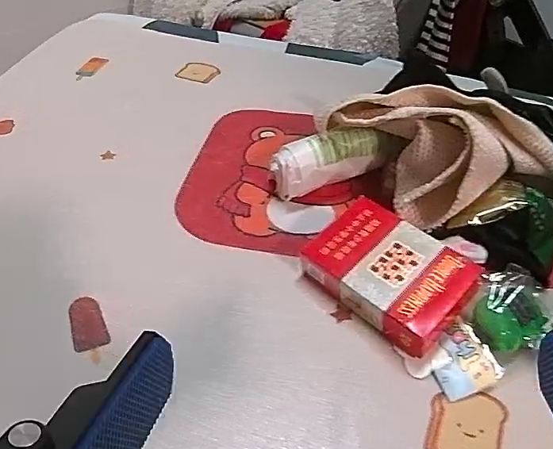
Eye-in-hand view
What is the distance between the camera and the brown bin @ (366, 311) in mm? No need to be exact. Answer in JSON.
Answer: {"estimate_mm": null}
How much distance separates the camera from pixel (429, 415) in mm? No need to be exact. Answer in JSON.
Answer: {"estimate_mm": 221}
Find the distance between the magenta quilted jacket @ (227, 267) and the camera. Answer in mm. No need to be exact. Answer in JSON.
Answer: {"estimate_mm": null}
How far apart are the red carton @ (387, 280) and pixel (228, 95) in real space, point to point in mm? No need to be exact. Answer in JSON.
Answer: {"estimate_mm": 275}
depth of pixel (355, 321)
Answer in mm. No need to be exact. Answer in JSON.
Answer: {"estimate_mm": 264}
